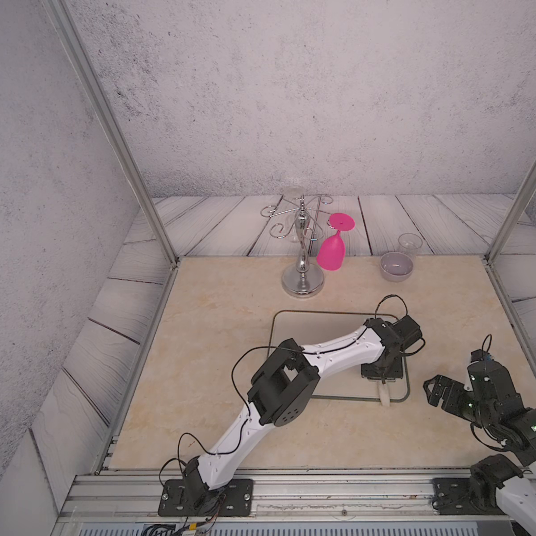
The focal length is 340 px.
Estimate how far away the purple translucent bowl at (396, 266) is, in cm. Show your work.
Edge pixels: (379, 266), (413, 266)
Actual span ≈ 11.4 cm
Span in pixels = 413 - 379 = 34 px
Distance = focal length * actual span / span in pixels = 340 * 11.4 / 34 = 114.0 cm
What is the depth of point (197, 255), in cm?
127.8
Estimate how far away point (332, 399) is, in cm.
89.0
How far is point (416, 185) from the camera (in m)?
1.053
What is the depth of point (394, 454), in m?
0.810
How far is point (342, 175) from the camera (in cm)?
102.9
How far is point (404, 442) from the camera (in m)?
0.826
